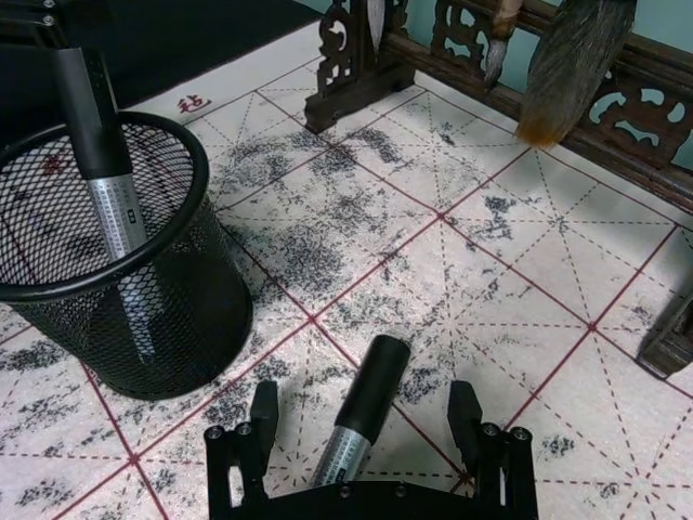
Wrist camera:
### What's the straight distance from the mat at column 433, row 309 over to the spot at column 20, row 484, in cm?
Best guess: 20.3 cm.

### Which one is less deep in the scene, the spot at column 106, row 96 or the mat at column 433, row 309?
That's the spot at column 106, row 96.

### What's the distance to the spot at column 391, row 241 from the camera position, in cm?
The spot at column 391, row 241 sits about 25.4 cm away.

### What's the distance to the spot at column 242, row 365 from the camera position, in cm?
Its depth is about 21.0 cm.

### The spot at column 613, row 163 or the spot at column 108, row 152, farther from camera?
I'd go with the spot at column 613, row 163.

### Could you tell me how far apart the spot at column 613, row 163 and the spot at column 242, row 365 really are, in cm?
roughly 20.7 cm

### From the camera, how far is the spot at column 20, row 484, in cm?
Somewhere near 18.0 cm.

### how far between the spot at column 106, row 96 and the spot at column 391, row 241
[cm]
Around 16.0 cm.

